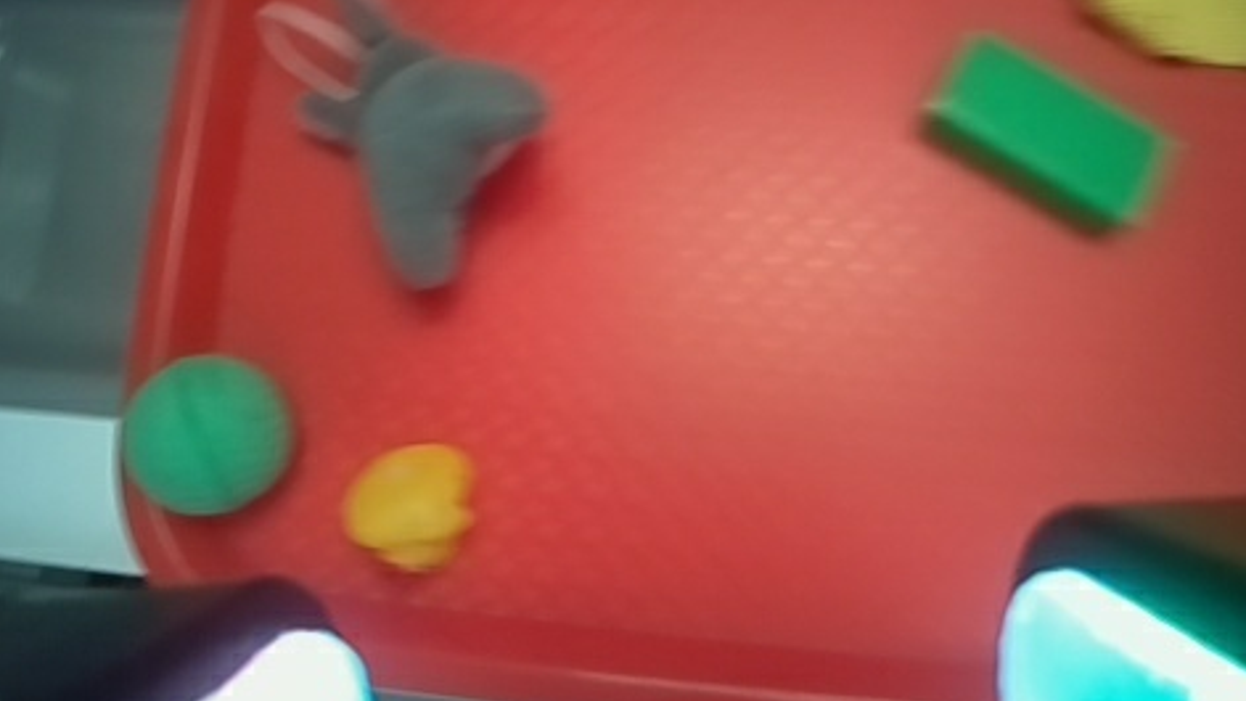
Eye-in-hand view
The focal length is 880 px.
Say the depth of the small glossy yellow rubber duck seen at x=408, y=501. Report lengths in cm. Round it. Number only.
21
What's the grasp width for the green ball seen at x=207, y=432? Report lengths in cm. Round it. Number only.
4
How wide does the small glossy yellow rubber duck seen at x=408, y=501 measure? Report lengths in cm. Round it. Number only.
3
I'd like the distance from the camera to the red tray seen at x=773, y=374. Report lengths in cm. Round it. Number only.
24
